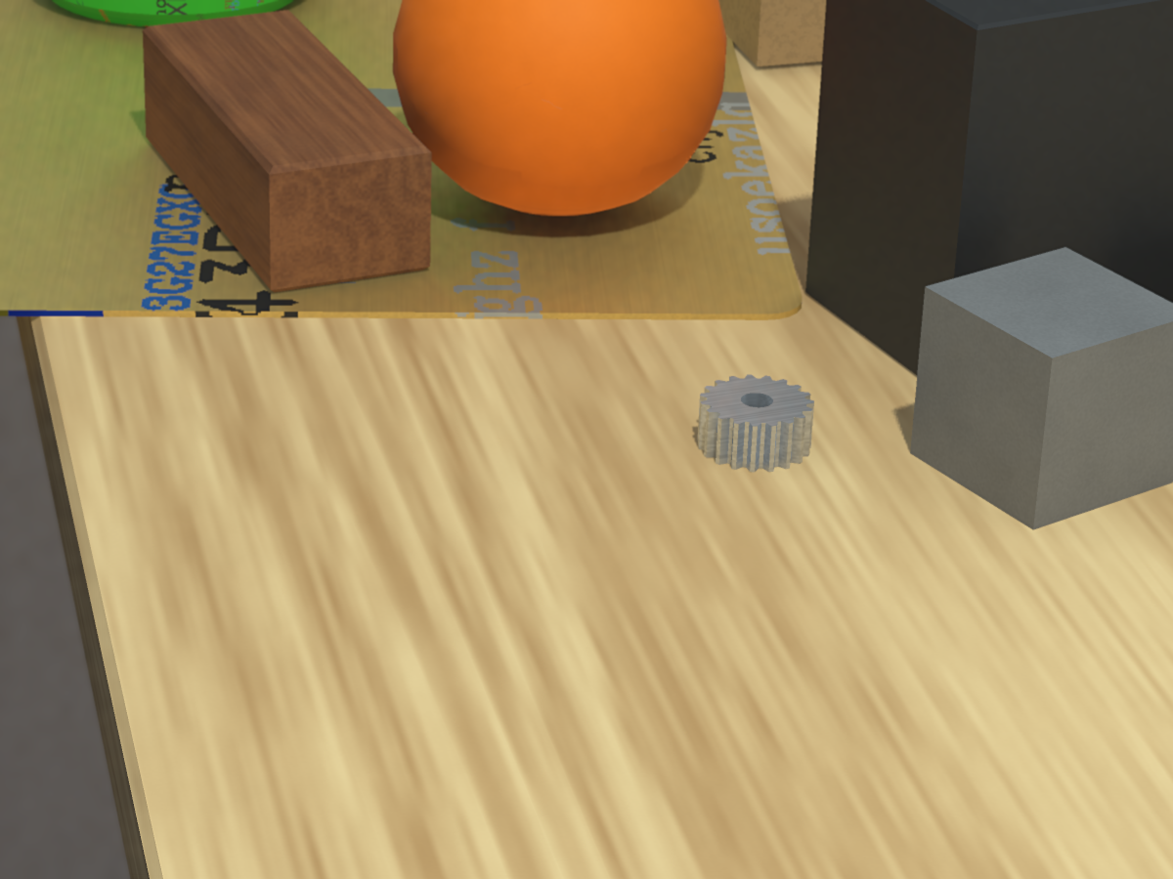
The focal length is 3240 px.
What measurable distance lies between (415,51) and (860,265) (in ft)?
0.391

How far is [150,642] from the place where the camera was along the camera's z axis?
0.616 m

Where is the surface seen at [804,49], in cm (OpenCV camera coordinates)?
(6.0, -10.8, 89.5)

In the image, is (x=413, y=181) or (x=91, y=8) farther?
(x=91, y=8)

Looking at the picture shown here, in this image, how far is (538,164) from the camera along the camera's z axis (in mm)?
763

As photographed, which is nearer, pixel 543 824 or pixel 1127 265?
pixel 543 824

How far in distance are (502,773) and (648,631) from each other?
0.189ft

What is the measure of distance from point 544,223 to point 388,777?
9.65 inches

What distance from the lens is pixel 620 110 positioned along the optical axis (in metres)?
0.757

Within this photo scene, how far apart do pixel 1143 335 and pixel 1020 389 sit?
0.091 ft

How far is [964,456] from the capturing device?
680 mm

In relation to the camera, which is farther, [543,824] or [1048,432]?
[1048,432]

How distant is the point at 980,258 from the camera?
707 mm

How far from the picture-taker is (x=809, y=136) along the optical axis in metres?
0.853

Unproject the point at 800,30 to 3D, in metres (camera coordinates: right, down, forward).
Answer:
(0.059, -0.113, 0.892)

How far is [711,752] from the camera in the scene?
0.588 meters

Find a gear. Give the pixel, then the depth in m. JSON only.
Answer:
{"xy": [755, 423], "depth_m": 0.681}

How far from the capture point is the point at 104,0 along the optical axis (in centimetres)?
89.7
